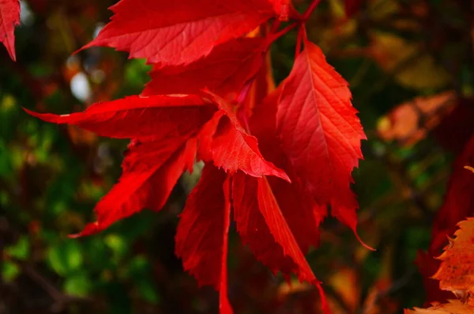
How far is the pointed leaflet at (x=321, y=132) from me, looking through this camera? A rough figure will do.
14 inches
